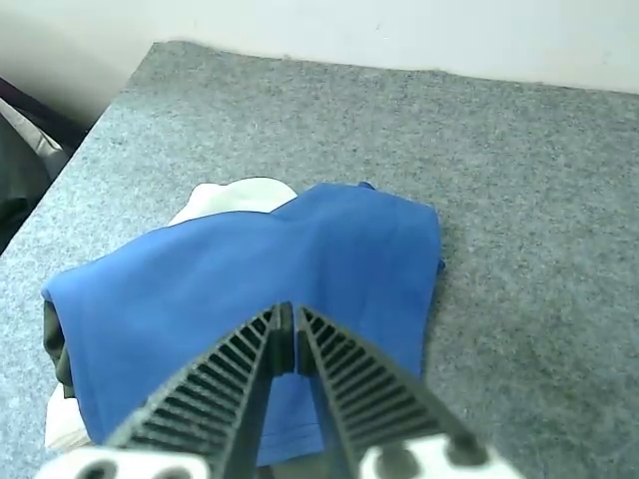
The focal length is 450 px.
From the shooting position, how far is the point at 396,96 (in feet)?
1.635

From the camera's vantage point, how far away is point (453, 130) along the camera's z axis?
0.463 metres

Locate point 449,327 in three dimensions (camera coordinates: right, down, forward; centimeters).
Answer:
(10.6, 7.0, 36.1)

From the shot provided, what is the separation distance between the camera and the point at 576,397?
12.74 inches

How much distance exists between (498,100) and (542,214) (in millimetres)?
144

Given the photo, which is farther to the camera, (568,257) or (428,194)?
(428,194)

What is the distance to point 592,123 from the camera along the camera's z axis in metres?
0.443

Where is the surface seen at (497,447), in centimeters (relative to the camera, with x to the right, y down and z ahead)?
(12.5, 14.4, 31.5)

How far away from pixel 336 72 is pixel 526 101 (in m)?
0.211

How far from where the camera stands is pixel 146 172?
1.614 ft

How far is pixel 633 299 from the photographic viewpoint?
35.2 cm

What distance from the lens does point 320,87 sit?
523 millimetres

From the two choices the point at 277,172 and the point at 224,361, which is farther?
the point at 277,172

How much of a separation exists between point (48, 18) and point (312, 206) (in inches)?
21.40

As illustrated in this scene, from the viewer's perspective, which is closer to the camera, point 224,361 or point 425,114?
point 224,361

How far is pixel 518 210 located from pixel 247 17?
0.375 metres

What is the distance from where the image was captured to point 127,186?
0.486 m

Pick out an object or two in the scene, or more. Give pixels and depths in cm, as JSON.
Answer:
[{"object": "cream shirt", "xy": [235, 195], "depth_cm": 39.1}]
